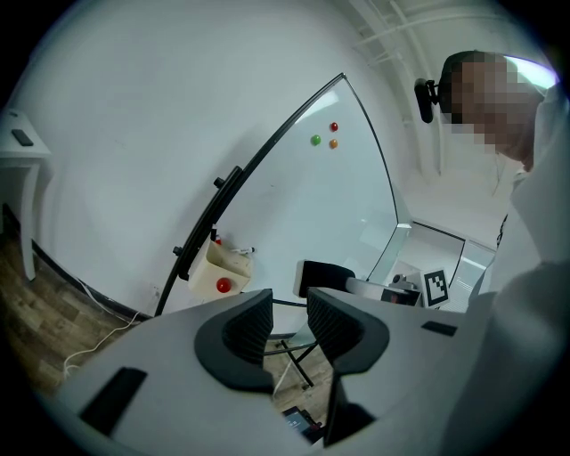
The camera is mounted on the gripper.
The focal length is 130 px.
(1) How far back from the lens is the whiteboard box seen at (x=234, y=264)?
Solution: 0.286 meters.
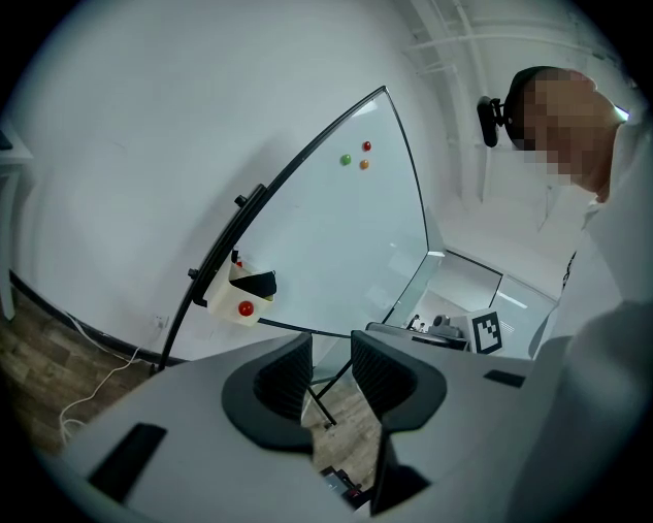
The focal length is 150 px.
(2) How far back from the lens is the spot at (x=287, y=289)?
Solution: 0.469 meters.
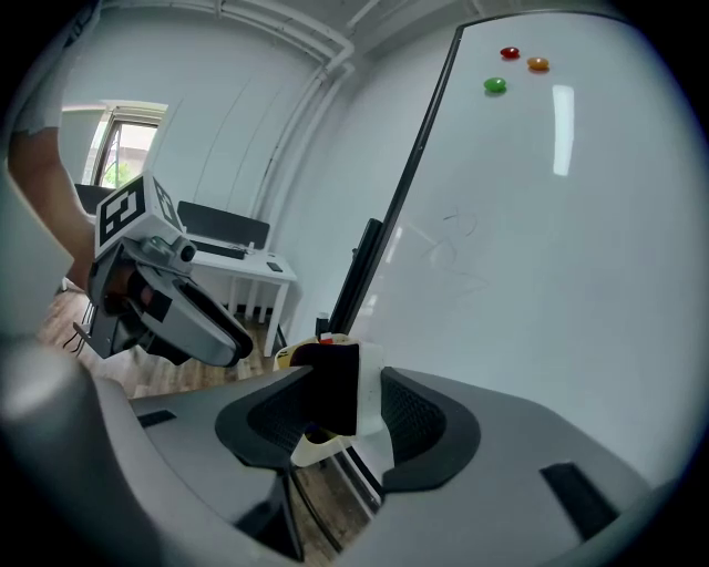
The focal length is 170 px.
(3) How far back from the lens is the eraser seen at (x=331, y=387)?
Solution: 0.100 meters.
